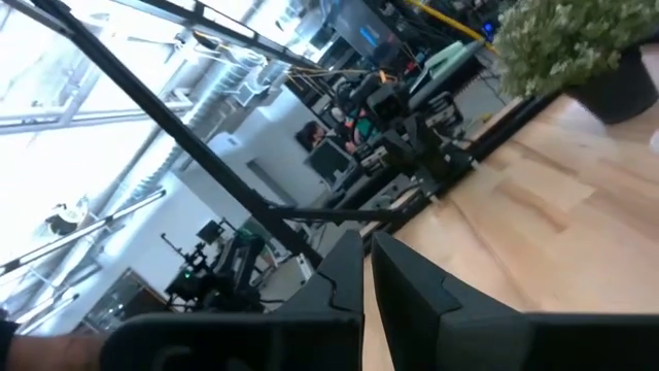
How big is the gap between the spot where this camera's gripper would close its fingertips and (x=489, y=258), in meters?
0.39

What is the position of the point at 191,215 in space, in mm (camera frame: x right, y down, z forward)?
(-1823, 378, 4474)

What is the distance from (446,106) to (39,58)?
3.33 meters

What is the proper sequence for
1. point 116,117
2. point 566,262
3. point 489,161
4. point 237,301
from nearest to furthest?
point 566,262, point 489,161, point 237,301, point 116,117

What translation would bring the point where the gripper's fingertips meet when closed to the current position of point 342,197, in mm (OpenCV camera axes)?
(44, 14, 1040)

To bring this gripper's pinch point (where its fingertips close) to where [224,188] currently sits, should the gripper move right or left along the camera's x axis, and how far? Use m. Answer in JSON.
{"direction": "left", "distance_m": 0.243}

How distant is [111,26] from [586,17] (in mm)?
3287

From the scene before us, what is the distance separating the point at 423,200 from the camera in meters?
0.73

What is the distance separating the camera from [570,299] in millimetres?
306

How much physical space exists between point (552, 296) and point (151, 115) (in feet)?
2.54

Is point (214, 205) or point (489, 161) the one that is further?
point (214, 205)

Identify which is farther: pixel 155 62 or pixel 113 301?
pixel 113 301

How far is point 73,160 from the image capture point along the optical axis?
11.469 ft

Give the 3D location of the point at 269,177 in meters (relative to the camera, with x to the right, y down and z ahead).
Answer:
(-0.821, -0.144, 4.792)

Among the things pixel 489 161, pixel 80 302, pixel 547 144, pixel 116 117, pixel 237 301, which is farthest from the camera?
pixel 80 302

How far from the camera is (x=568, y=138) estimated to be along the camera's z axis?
501mm

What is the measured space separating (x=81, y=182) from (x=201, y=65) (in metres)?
2.02

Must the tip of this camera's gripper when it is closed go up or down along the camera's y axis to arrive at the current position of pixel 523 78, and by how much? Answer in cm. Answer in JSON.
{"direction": "up", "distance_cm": 16.2}

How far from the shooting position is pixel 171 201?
4.45 m

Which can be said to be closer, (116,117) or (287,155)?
(116,117)

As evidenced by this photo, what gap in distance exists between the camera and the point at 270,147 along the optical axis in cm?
479.7

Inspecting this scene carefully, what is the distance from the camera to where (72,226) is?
3.91 meters

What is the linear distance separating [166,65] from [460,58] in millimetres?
3661

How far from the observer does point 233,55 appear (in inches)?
176.92

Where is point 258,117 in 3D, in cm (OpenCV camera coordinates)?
(-96.8, -100.0, 477.9)

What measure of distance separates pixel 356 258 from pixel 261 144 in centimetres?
483.4

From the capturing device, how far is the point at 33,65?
257.9 centimetres
